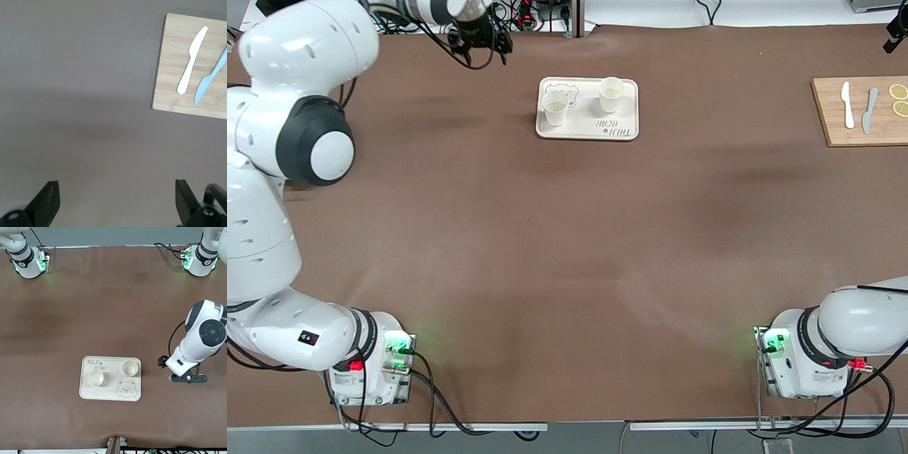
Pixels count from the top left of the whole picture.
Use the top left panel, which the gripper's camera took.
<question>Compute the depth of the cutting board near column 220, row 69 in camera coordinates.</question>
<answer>47.4 centimeters</answer>
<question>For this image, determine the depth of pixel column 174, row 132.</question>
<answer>52.5 centimeters</answer>
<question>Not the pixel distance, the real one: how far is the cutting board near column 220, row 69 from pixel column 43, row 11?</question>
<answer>46.6 centimeters</answer>
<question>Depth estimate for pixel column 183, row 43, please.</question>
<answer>47.1 centimeters</answer>
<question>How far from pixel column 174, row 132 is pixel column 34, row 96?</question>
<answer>38.6 centimeters</answer>
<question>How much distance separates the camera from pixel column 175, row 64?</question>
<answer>48.2 centimeters</answer>
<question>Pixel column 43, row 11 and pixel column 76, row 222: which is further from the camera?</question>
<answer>pixel column 76, row 222</answer>
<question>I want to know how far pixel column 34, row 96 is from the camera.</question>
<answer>53.9 centimeters</answer>
